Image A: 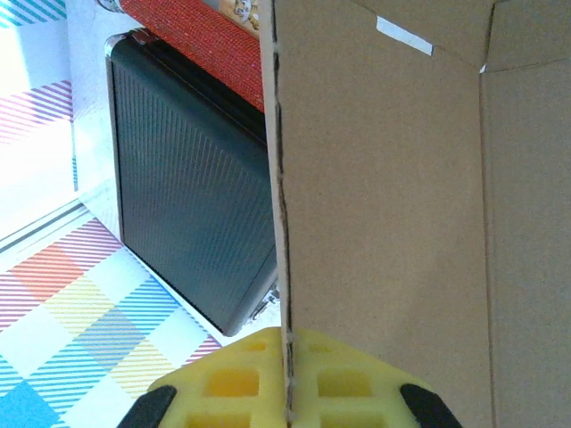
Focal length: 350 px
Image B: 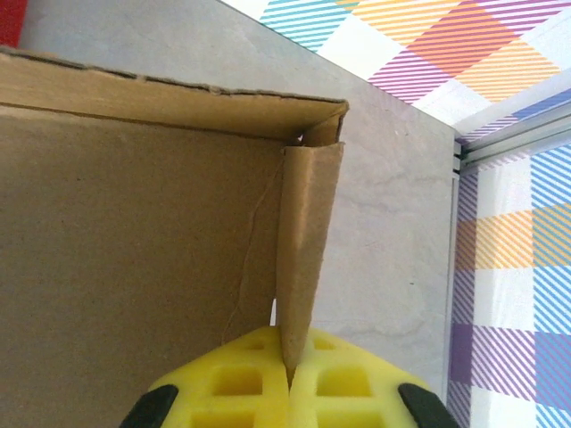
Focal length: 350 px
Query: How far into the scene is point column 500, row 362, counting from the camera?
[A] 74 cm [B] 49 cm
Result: [B] 49 cm
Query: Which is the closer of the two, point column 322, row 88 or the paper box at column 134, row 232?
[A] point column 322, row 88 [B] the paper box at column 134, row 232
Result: [B] the paper box at column 134, row 232
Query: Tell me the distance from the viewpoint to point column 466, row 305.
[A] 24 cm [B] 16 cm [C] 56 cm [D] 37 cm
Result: [C] 56 cm
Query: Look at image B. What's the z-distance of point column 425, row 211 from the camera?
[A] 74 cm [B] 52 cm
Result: [B] 52 cm
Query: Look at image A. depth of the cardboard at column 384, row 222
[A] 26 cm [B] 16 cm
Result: [B] 16 cm
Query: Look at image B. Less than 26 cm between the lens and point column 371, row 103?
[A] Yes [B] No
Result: [B] No
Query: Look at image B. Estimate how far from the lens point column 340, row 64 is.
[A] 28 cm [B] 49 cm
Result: [B] 49 cm
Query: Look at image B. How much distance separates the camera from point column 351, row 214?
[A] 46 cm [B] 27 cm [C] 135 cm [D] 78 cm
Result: [A] 46 cm
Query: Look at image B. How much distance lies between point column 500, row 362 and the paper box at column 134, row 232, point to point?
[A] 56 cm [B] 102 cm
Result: [A] 56 cm
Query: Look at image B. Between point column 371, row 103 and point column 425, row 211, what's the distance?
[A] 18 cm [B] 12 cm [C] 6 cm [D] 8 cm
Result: [A] 18 cm
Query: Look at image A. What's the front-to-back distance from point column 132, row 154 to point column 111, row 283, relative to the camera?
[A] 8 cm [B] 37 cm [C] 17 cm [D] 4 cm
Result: [B] 37 cm
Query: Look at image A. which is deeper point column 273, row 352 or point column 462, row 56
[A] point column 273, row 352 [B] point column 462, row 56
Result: [B] point column 462, row 56
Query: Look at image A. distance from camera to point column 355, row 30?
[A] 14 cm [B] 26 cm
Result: [A] 14 cm
